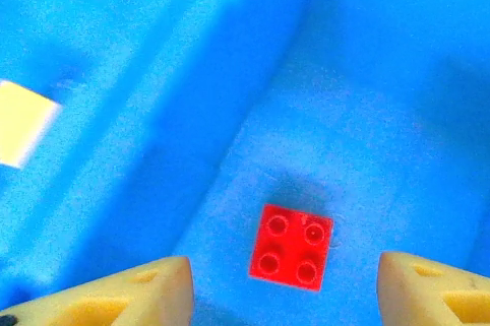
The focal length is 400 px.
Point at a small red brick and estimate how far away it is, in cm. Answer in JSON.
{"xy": [292, 246], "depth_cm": 17.3}
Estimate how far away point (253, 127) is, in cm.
19.8
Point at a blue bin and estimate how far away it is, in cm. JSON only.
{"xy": [159, 31], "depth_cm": 9.2}
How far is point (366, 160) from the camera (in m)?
0.198
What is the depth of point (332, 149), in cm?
19.8
